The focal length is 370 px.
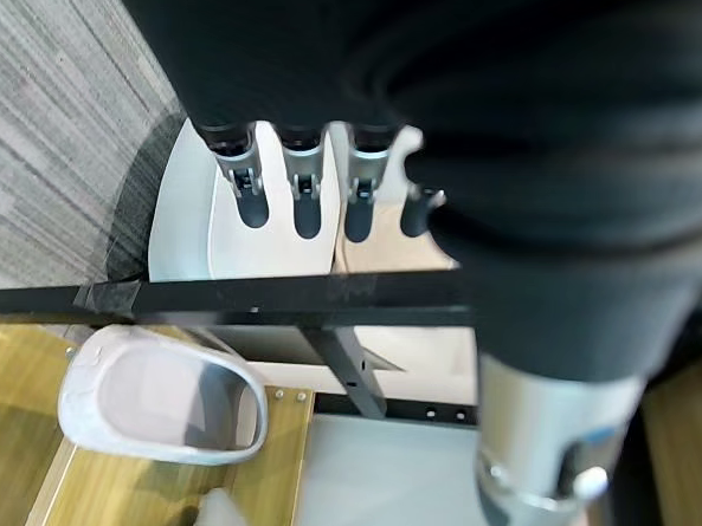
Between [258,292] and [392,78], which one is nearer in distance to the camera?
[392,78]

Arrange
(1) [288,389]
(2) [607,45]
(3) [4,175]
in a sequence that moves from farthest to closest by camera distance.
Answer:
1. (3) [4,175]
2. (1) [288,389]
3. (2) [607,45]

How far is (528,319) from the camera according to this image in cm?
6.1

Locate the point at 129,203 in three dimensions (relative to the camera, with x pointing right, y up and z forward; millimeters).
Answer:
(-419, 110, 719)

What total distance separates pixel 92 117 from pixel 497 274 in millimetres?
801

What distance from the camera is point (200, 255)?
2.026ft

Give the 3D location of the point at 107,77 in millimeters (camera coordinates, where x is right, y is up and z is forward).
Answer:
(-433, 329, 690)

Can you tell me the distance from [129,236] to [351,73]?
2.538 ft

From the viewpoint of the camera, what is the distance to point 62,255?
1.968 ft

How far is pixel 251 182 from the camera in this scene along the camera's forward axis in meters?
0.159

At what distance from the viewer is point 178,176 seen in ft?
2.355

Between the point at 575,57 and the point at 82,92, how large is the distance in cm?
80.9

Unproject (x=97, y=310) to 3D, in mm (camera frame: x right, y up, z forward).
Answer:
(-160, -30, 235)

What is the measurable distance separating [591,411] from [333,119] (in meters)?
0.075

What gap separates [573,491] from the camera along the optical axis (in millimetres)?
72

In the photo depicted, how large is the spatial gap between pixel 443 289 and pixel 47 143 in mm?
686

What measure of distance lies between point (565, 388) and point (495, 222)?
0.108 feet

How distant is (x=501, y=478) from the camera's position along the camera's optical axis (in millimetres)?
78

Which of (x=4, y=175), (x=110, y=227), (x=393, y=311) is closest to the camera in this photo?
(x=393, y=311)

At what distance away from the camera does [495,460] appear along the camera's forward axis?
0.256 ft

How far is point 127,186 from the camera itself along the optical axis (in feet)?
2.357

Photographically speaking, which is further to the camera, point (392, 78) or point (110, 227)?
point (110, 227)

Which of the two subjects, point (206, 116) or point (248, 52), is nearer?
point (248, 52)
